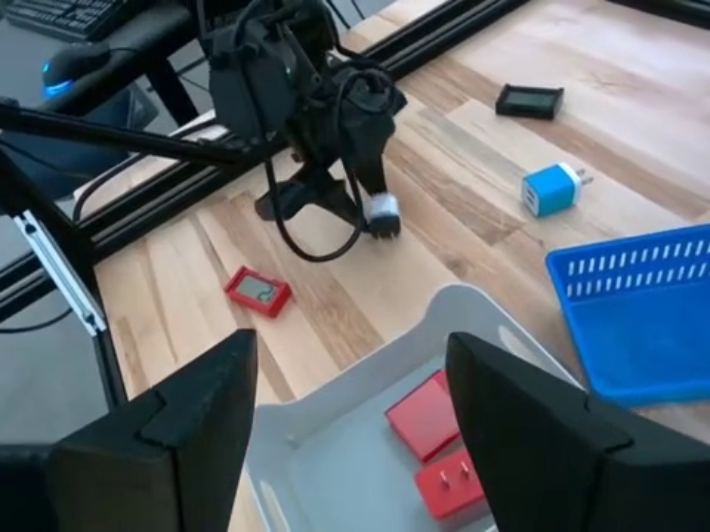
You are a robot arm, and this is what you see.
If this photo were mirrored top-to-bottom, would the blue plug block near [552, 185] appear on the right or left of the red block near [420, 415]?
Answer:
right
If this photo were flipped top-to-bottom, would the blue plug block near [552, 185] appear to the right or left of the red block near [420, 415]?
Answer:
right
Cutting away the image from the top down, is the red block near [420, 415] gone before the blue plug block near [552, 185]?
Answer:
no
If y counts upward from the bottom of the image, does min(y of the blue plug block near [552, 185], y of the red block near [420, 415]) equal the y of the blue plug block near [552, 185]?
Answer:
no
